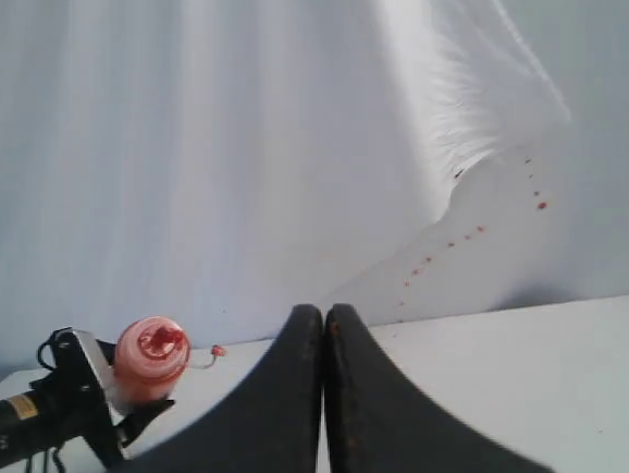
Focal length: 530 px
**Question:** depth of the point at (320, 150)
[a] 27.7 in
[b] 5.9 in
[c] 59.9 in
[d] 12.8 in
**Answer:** a

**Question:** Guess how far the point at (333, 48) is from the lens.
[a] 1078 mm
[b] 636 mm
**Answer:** b

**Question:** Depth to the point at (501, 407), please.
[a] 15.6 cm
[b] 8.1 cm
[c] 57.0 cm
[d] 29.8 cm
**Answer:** c

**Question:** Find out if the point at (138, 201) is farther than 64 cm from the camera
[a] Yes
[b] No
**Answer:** a

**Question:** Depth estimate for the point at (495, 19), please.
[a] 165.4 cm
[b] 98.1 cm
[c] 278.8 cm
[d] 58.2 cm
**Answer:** d

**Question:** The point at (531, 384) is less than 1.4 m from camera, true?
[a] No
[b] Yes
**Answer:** b

